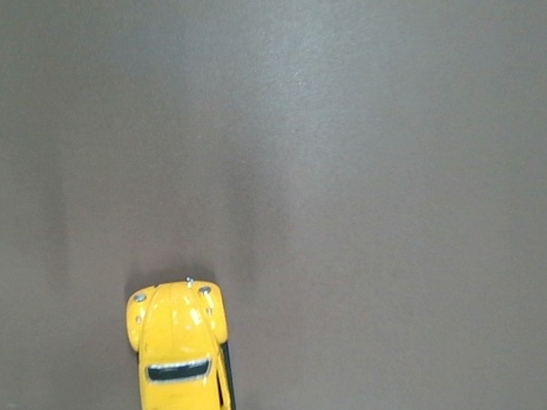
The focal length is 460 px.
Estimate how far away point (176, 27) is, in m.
0.23
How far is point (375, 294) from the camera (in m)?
0.24
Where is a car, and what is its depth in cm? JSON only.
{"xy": [177, 330], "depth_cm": 20.7}
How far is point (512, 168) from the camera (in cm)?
23.4
